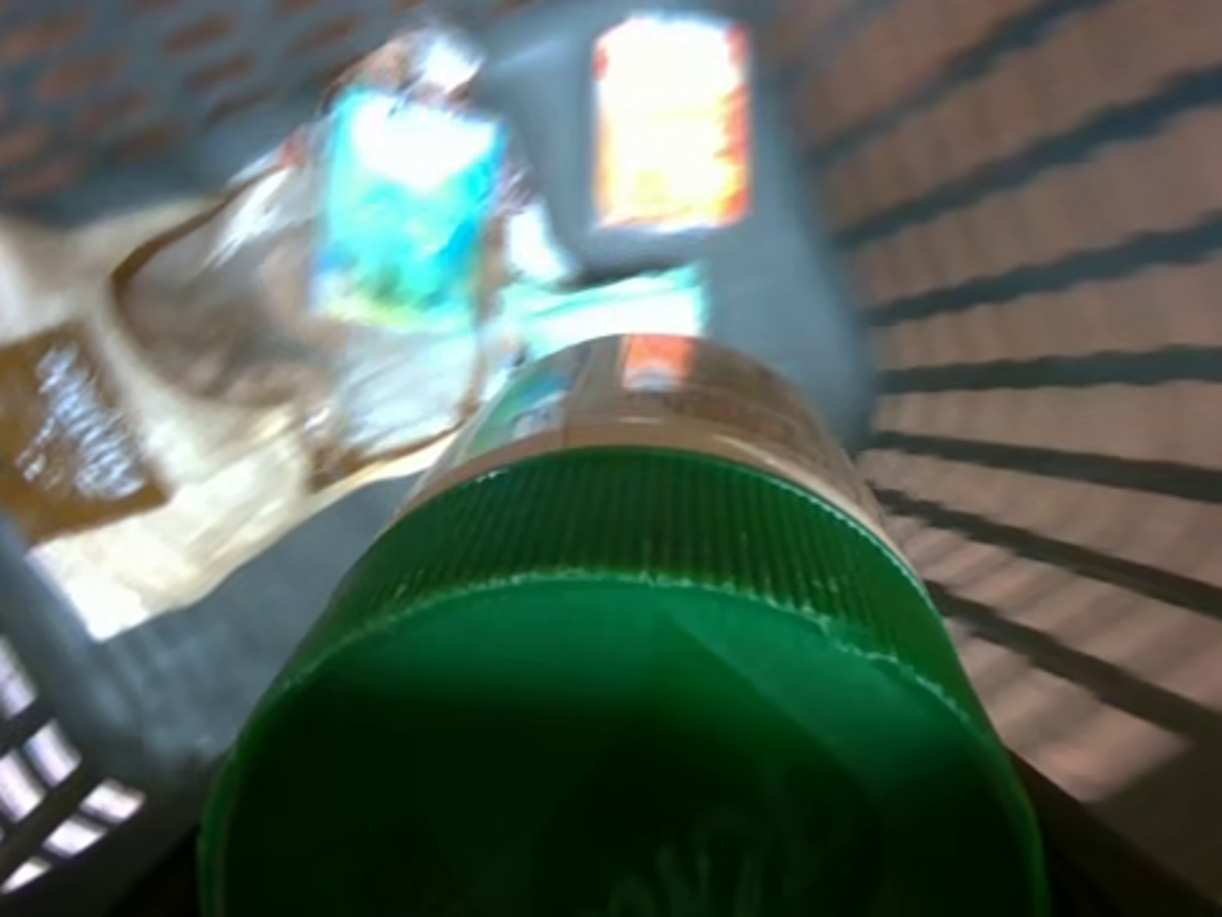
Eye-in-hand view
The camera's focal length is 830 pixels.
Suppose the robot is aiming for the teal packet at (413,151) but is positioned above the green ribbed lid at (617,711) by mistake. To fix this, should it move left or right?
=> left
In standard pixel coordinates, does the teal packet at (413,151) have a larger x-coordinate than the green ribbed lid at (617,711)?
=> no
